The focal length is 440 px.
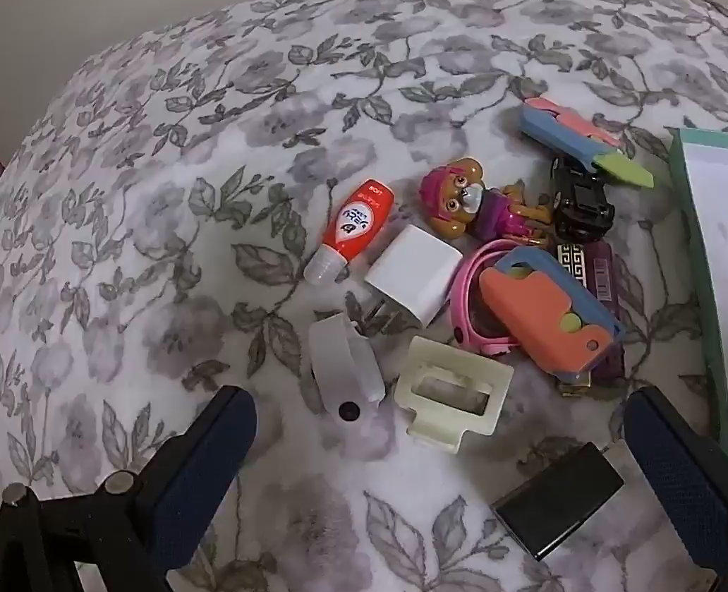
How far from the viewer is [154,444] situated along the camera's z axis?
0.827 feet

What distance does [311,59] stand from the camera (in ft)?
1.273

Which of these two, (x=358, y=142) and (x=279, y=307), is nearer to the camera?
(x=279, y=307)

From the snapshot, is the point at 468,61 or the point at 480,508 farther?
the point at 468,61

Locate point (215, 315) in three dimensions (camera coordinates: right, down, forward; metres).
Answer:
(-0.101, 0.014, 0.281)

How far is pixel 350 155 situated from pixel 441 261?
13.2cm

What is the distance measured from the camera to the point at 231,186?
0.330m

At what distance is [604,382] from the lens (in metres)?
0.201

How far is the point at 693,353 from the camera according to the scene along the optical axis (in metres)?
0.191

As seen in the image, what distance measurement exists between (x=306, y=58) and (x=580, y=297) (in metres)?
0.357

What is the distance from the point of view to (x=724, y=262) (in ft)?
0.659

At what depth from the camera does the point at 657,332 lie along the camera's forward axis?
0.663 feet

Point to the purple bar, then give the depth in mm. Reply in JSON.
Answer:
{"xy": [602, 275], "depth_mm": 215}

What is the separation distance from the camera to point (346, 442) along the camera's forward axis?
0.736 ft

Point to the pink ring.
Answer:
[475,290]

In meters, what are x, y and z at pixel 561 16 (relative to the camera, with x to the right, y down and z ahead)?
(0.190, -0.284, 0.339)

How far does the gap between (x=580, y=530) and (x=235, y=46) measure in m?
0.564

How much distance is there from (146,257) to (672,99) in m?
0.454

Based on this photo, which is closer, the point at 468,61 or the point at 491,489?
the point at 491,489

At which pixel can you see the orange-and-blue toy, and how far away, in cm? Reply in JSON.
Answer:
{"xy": [544, 309], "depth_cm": 18.8}
